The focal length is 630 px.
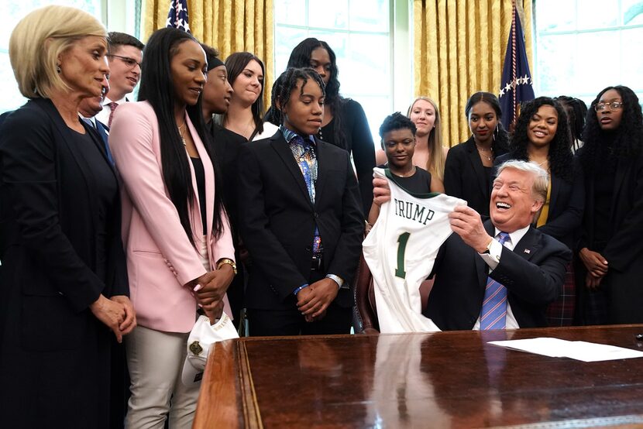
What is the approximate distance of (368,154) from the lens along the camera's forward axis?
11.5 feet

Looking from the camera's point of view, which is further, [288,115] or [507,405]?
[288,115]

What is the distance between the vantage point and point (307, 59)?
3.40 metres

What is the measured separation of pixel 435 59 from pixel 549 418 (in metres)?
6.22

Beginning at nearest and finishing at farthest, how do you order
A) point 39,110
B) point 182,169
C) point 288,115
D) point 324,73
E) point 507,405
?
point 507,405 → point 39,110 → point 182,169 → point 288,115 → point 324,73

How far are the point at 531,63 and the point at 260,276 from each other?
5.41 m

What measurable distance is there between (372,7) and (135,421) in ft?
20.1

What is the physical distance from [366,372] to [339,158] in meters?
1.61

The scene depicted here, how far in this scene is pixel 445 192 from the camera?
12.7ft

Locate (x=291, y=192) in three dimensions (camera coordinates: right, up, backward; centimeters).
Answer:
(-13, 9, -267)

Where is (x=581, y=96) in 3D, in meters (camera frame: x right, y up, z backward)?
(3.01, 1.37, -7.29)

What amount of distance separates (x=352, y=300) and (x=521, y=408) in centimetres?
163

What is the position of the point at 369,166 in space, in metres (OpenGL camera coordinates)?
(0.27, 0.27, -3.50)

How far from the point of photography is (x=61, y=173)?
6.37 ft

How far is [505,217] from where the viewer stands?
8.38ft

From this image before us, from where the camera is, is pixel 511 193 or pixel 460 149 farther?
pixel 460 149

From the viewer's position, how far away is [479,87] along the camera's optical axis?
6914mm

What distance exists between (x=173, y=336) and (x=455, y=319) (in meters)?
1.06

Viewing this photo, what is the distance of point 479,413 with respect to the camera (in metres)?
1.05

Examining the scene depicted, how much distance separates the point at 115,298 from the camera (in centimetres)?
206

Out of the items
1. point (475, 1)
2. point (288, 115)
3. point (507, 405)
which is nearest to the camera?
point (507, 405)

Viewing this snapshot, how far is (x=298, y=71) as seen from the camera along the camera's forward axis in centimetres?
290

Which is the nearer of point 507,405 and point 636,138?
point 507,405
